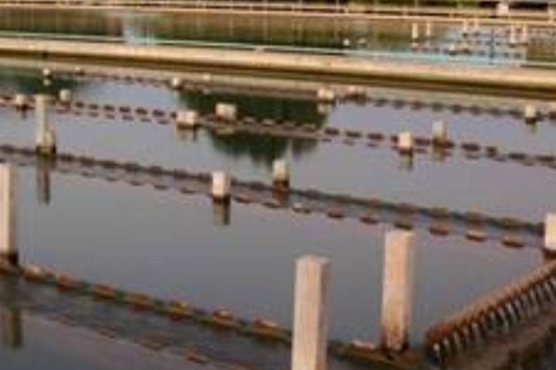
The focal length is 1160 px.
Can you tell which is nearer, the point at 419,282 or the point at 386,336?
the point at 386,336

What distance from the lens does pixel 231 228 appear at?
1669 cm

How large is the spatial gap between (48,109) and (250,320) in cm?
1281

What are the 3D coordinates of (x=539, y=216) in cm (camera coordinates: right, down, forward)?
(387, 46, 1780)

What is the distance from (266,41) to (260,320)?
2914 cm

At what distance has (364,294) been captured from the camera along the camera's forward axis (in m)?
13.7

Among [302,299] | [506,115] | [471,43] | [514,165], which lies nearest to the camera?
[302,299]

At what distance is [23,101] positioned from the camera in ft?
88.4

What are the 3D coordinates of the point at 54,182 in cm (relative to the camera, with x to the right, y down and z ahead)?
(-377, -4, 1934)

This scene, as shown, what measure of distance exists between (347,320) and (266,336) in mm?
1614

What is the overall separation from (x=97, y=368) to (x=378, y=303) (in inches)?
148

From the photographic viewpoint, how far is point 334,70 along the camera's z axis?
32177 millimetres

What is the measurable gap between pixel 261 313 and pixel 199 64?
22.1m

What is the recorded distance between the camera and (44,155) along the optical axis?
68.8 ft

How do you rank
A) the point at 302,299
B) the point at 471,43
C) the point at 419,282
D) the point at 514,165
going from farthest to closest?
the point at 471,43, the point at 514,165, the point at 419,282, the point at 302,299

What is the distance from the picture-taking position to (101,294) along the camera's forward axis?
1267cm

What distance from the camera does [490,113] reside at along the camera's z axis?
2756 centimetres

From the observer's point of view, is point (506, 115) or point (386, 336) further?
point (506, 115)

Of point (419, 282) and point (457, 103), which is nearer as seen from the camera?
point (419, 282)

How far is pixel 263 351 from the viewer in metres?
11.0

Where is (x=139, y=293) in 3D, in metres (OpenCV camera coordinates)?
(-1.56, 1.22, 12.95)

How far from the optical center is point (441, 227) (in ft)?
54.8

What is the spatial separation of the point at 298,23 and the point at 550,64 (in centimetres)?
1948
